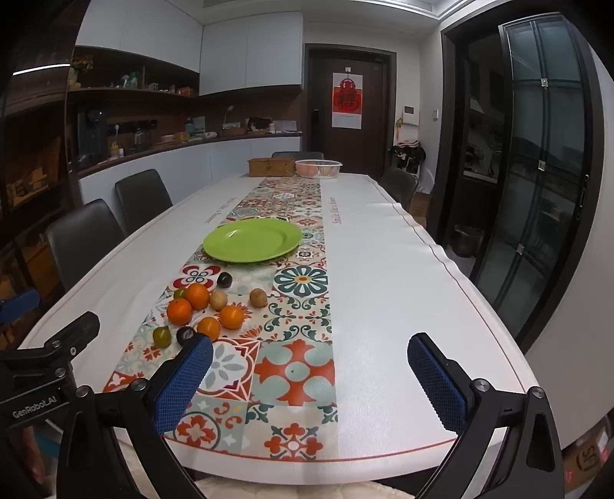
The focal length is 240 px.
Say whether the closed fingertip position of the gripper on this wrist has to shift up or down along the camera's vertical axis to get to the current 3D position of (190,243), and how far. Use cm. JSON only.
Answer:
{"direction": "up", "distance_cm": 8.7}

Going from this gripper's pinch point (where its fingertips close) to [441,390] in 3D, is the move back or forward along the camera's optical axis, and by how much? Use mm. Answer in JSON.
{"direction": "back", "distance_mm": 60}

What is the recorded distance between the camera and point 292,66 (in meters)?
1.582

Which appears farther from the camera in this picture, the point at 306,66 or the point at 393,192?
the point at 306,66

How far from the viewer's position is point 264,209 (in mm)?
736

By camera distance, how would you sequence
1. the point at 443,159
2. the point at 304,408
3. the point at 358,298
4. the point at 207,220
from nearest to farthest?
the point at 304,408 → the point at 358,298 → the point at 207,220 → the point at 443,159

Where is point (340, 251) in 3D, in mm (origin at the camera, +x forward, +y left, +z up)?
(498, -63, 26)

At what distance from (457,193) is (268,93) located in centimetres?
208.2

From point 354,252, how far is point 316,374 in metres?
0.302

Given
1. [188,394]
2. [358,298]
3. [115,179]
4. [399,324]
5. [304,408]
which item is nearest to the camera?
[188,394]

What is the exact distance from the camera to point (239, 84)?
5.442 feet

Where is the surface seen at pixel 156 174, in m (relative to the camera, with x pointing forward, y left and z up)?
(1.150, 0.946, 0.553)

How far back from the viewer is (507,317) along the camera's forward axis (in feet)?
3.436

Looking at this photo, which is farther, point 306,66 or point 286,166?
point 306,66

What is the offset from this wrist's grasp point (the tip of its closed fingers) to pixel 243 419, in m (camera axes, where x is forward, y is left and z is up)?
(0.064, 0.069, -0.119)

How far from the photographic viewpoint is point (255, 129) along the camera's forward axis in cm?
206.2

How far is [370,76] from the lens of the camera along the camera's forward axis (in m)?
1.956

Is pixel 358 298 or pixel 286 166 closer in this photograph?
pixel 358 298

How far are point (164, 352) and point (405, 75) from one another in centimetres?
287.6

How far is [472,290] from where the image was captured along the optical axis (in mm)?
376

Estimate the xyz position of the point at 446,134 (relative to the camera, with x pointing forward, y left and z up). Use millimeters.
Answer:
(1567, -1164, 1115)

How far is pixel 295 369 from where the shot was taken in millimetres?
252

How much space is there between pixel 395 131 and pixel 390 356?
2.530m

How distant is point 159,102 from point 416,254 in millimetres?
2400

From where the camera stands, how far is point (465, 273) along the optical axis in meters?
1.739

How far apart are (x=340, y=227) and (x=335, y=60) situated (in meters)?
2.499

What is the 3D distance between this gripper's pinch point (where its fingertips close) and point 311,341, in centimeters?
17.1
